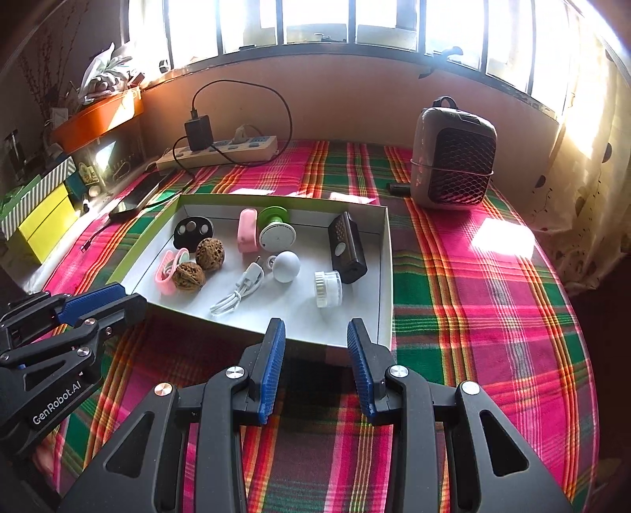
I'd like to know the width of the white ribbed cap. 0.019 m
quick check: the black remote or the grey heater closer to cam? the black remote
